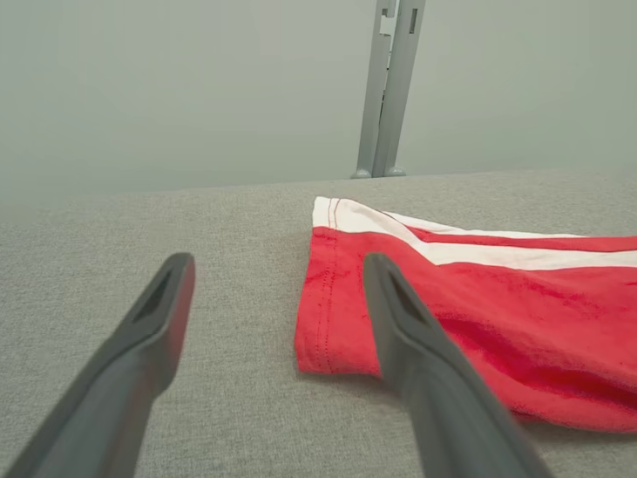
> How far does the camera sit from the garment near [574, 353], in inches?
8.6
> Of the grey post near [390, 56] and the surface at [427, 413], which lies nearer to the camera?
surface at [427, 413]
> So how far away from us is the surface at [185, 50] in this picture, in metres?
0.606
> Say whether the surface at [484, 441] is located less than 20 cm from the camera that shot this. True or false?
True.
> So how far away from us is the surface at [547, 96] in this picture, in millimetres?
793
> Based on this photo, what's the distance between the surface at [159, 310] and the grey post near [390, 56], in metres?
0.701
